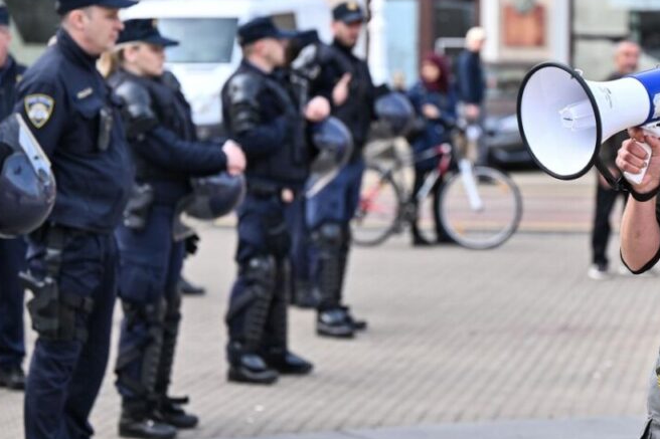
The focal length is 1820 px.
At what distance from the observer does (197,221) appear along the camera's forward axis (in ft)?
28.5

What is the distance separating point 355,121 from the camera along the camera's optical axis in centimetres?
1170

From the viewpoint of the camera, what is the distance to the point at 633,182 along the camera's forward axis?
4.01 metres

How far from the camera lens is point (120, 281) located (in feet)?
27.0

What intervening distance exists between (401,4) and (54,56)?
22.0 m

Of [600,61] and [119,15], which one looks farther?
[600,61]

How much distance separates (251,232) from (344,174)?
76.6 inches

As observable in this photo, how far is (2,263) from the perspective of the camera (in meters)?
9.85

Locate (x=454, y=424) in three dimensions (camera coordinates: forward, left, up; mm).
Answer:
(8684, -593, -980)

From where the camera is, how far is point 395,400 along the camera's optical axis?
30.6 ft

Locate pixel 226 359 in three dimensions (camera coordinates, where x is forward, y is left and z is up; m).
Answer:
(10.15, 0.57, -0.78)

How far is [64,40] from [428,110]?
935 cm

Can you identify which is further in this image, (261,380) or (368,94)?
(368,94)

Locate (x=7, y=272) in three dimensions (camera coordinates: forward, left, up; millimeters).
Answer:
(9842, 1729, -285)

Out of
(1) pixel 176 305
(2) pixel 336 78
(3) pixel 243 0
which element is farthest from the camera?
(3) pixel 243 0

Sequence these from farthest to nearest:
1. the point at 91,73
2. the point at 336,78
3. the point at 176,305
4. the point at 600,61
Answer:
1. the point at 600,61
2. the point at 336,78
3. the point at 176,305
4. the point at 91,73

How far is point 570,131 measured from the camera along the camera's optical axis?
3.82m

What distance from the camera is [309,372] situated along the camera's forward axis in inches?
399

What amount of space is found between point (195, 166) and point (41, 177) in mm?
1985

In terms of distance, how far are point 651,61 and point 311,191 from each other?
15909 mm

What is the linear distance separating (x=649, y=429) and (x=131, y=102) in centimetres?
433

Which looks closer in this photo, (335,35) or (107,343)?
(107,343)

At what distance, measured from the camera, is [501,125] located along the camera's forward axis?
76.9ft
